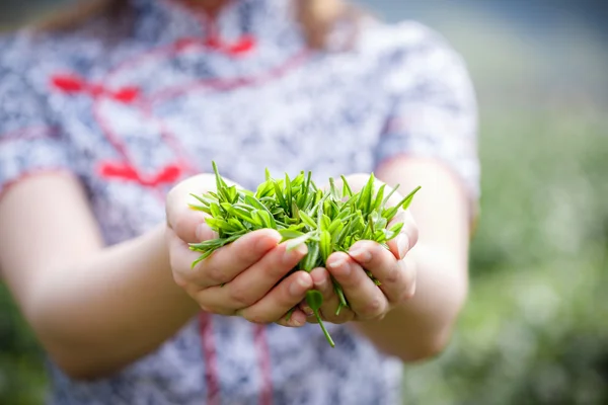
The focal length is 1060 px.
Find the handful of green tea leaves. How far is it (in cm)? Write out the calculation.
Position in the image: (303, 221)
Opposite edges: (192, 207), (402, 225)
Size in pixels = √((402 - 192)² + (225 - 207)²) = 211 px
Physical size ≈ 14.5 cm
Distance from the camera = focal length · physical size / size in pixels = 1060 · 14.5 / 211 = 72.8 cm
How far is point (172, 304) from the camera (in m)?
0.85
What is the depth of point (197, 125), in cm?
105.1
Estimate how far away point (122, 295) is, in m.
0.87
